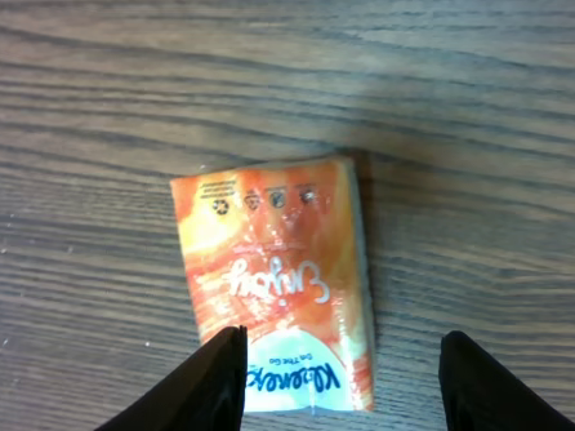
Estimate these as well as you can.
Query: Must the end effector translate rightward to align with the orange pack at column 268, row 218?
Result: no
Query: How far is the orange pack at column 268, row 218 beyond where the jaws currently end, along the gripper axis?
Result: 0.030 meters
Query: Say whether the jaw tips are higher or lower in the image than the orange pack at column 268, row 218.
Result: lower
